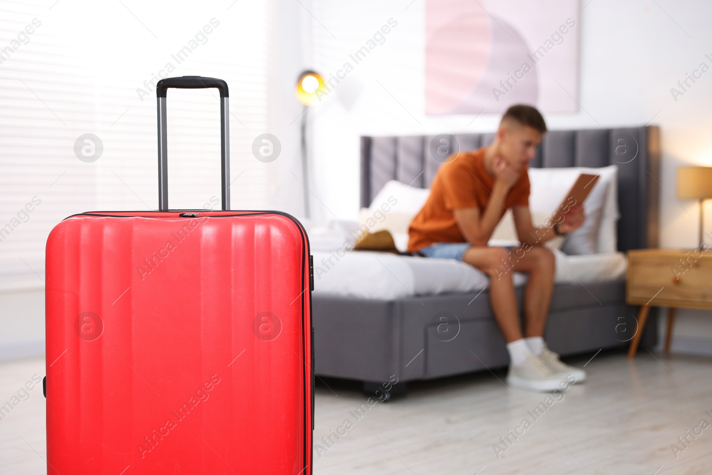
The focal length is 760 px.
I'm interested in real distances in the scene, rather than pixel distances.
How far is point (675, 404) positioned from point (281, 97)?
127 inches

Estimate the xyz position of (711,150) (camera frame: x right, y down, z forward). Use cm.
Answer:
(169, -41, 359)

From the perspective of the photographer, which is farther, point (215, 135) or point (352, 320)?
point (215, 135)

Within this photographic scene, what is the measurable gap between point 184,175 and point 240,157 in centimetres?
43

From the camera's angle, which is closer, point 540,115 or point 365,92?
point 540,115

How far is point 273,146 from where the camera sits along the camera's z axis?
487 cm

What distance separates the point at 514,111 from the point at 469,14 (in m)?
1.63

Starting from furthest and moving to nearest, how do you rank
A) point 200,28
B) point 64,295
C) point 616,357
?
1. point 200,28
2. point 616,357
3. point 64,295

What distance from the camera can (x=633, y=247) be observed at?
3748mm

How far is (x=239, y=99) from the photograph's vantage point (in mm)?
4703

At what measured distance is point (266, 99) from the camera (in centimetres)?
488

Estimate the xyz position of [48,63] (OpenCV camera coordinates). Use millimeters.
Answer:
(-1511, -856, 3717)

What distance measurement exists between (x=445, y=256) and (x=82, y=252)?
1.83 m

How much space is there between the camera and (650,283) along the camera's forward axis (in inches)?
135

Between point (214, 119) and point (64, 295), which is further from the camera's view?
point (214, 119)

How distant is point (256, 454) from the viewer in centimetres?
131

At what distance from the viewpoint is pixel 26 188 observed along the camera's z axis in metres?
3.61

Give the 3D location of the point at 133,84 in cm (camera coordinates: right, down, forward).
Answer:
(-120, -82, 407)

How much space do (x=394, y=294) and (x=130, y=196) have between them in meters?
2.03

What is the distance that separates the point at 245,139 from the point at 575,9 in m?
2.07

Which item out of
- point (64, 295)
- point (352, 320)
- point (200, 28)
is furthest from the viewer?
point (200, 28)

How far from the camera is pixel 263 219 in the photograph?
4.33ft

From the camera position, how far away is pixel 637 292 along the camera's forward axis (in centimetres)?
347
